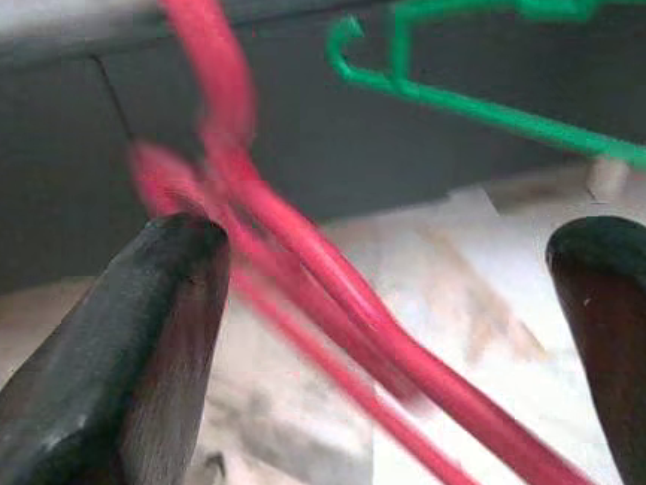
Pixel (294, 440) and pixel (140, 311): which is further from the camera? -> Pixel (294, 440), it's more distant.
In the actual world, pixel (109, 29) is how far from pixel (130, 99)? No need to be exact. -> About 53 cm, straight-line.
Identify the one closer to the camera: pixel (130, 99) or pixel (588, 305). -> Pixel (588, 305) is closer to the camera.
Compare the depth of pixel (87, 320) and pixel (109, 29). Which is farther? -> Looks like pixel (109, 29).
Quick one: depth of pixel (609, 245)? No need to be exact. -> It's roughly 8 cm from the lens.
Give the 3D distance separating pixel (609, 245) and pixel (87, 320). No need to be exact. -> About 7 cm.
